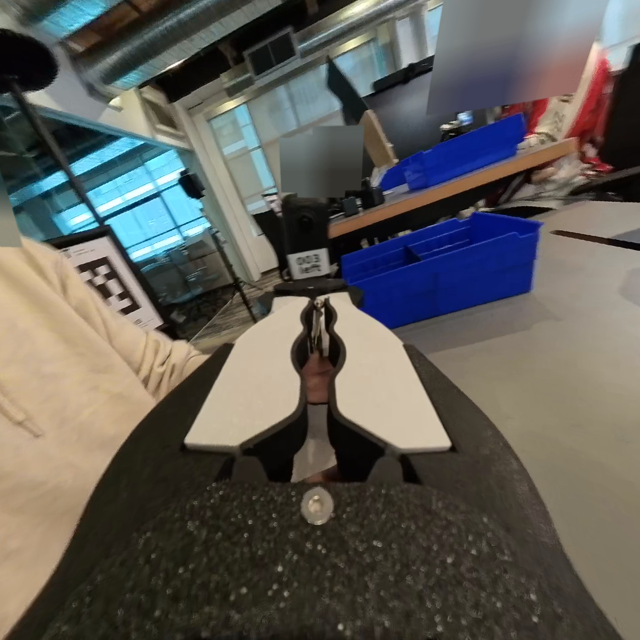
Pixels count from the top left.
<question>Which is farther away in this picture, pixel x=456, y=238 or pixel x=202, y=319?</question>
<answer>Pixel x=202, y=319</answer>
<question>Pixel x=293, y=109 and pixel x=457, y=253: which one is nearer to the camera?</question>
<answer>Pixel x=457, y=253</answer>
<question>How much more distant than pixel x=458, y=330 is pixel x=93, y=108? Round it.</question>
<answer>Around 92 inches</answer>
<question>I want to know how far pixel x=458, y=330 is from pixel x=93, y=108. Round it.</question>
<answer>Around 160 inches</answer>
